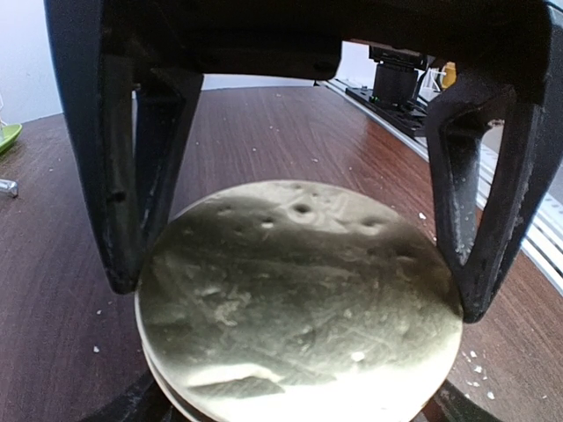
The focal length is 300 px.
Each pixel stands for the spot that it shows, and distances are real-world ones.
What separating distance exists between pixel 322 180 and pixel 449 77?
1.955 ft

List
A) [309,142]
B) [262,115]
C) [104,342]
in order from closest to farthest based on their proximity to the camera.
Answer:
1. [104,342]
2. [309,142]
3. [262,115]

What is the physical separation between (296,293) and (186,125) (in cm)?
6.5

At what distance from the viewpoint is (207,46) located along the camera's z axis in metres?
0.08

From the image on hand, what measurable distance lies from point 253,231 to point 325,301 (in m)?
0.03

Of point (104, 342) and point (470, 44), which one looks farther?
point (104, 342)

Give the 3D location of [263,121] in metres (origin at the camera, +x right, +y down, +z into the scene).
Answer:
(-0.030, -0.116, 0.336)

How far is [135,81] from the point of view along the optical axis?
0.07 m

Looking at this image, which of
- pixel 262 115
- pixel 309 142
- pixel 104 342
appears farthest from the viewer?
pixel 262 115

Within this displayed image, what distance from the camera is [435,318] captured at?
61mm

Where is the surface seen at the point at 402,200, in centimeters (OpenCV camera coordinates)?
(8.8, -1.5, 21.7)

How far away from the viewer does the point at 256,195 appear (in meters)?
0.09

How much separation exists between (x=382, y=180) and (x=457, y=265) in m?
0.17

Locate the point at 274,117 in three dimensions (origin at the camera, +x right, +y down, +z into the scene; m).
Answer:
(-0.018, -0.125, 0.348)

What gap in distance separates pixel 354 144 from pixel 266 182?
8.81 inches

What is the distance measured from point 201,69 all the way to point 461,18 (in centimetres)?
8.5

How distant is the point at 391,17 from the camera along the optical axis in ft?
0.20

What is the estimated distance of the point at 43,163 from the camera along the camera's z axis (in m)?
0.25

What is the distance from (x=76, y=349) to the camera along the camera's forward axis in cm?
10.5

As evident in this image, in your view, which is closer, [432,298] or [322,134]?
[432,298]

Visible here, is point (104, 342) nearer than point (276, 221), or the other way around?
point (276, 221)

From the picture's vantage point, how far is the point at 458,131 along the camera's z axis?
0.09 metres

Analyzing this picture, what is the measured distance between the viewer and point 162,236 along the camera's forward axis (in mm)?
75
